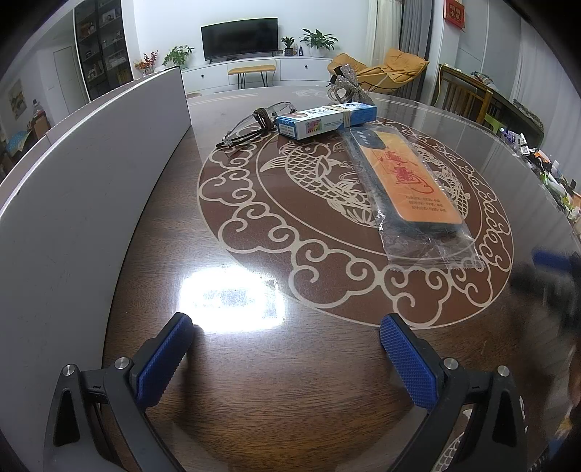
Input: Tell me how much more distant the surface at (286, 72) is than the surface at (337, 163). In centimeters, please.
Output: 176.3 cm
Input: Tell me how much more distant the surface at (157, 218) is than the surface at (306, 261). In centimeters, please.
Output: 2.5 cm
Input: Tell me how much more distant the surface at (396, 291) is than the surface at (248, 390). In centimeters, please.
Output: 3.1 cm
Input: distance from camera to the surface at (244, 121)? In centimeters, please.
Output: 28.0 cm
